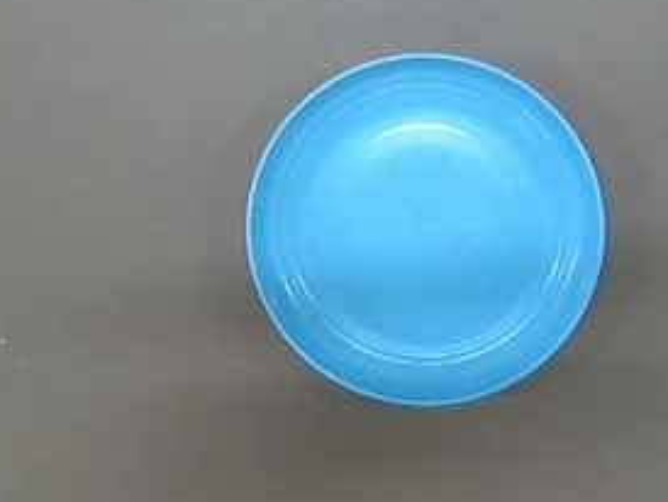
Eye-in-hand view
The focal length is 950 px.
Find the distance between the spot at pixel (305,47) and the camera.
~534 mm.
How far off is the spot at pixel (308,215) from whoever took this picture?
~542 mm.
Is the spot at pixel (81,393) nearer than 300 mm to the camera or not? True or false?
False.
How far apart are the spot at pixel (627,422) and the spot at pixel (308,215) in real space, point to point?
~224 mm.
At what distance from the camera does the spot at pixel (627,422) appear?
~556 mm.
